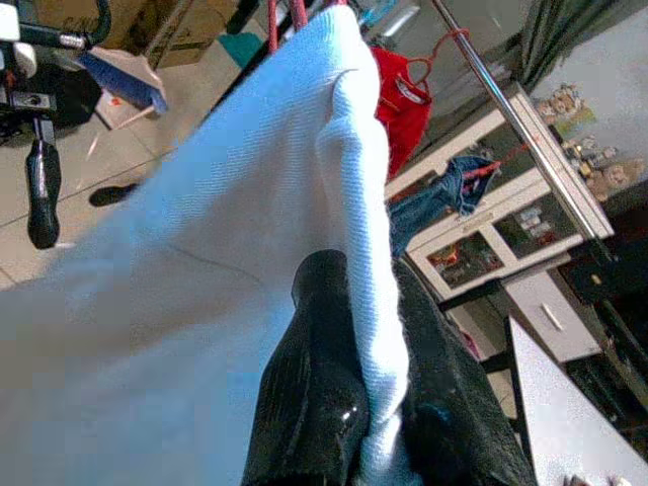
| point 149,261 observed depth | 108 mm. |
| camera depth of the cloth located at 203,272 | 109 mm. |
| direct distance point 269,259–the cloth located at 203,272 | 20 mm. |
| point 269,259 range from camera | 103 mm. |
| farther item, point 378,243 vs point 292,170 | Point 292,170. |
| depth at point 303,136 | 75 mm. |
